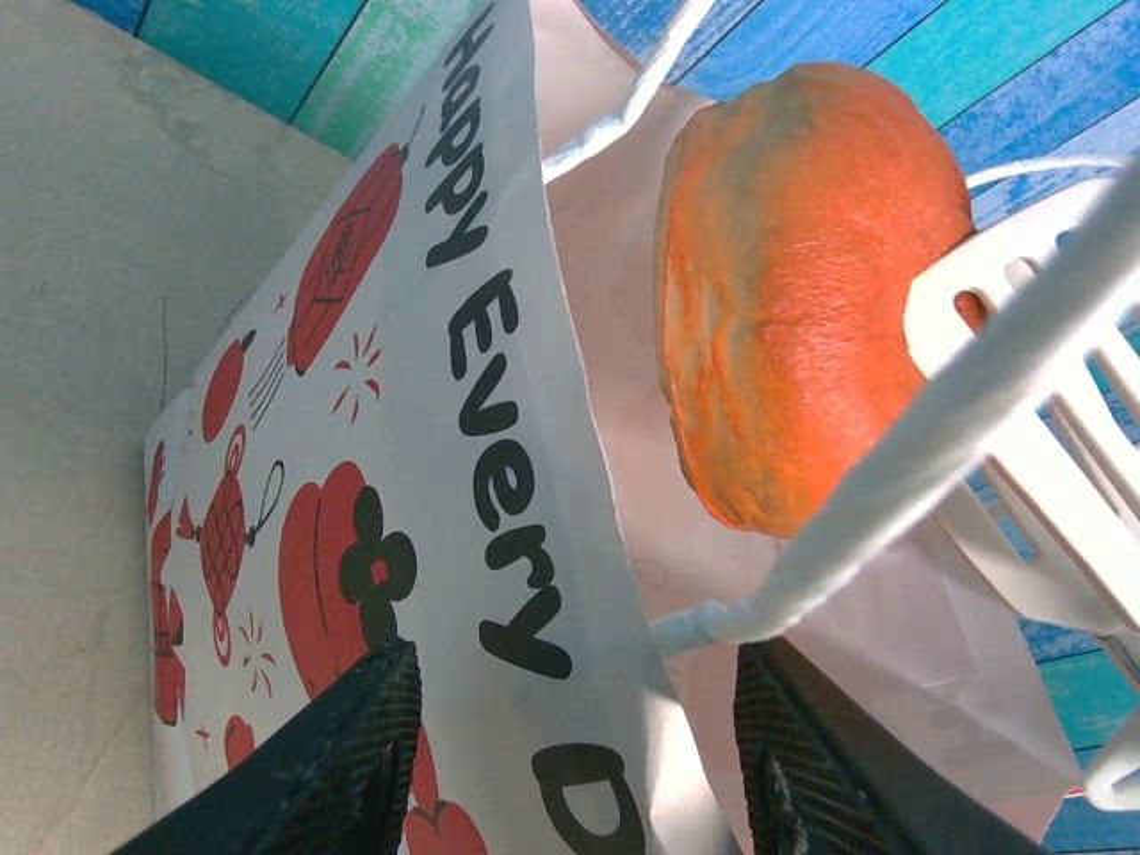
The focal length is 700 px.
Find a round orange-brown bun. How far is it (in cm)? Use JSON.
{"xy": [804, 285], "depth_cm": 11.7}
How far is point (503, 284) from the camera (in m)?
0.111
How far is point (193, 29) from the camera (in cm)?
41.5
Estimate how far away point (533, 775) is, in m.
0.099
